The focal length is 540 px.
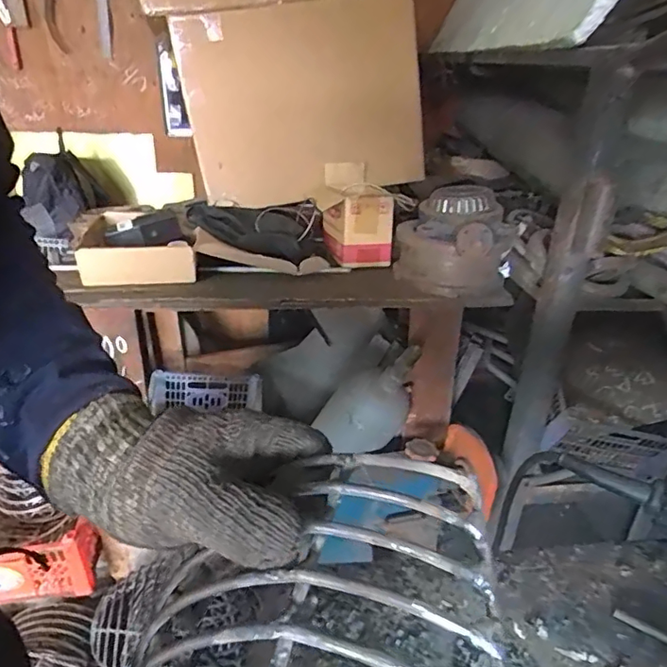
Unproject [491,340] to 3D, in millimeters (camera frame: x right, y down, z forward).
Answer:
(415, 19, 1410)

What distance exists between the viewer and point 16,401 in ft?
0.903

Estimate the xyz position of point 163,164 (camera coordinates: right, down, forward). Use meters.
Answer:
(-0.591, -0.588, 1.876)

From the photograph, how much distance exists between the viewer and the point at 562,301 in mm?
1002

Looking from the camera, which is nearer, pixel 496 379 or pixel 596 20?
pixel 596 20

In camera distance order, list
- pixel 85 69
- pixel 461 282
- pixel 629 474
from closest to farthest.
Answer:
pixel 461 282, pixel 629 474, pixel 85 69

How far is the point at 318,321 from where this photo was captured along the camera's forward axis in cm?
162.9

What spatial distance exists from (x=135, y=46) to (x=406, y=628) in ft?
6.194

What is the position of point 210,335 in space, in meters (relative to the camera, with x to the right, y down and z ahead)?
(-0.509, 0.010, 2.223)

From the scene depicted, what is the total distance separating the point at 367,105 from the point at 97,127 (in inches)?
42.18

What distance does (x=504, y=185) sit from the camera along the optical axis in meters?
1.559

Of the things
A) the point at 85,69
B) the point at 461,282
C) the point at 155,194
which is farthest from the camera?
the point at 155,194

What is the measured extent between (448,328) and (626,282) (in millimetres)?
339

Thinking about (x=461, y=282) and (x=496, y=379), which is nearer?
(x=461, y=282)

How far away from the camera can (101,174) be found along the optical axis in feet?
6.219

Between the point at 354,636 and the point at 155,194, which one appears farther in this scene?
the point at 155,194

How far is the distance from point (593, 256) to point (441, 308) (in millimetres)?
278

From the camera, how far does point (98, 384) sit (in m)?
0.284

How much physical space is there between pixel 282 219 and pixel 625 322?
2.553ft

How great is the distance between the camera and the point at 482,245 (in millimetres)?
962

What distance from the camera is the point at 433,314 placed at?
105.1cm

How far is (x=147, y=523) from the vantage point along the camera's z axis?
24.5cm

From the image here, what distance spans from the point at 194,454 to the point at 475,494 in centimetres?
13.2
